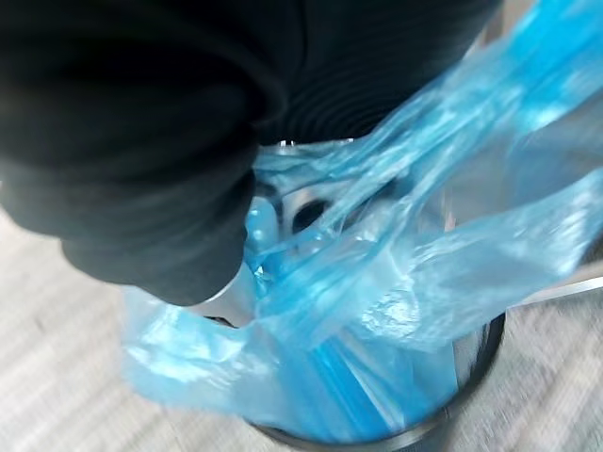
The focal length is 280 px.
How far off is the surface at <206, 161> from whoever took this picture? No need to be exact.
It's 0.06 m away.
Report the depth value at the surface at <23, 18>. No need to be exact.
Looks like 0.06 m.
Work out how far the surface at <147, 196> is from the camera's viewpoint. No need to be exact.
I'd estimate 0.06 m.
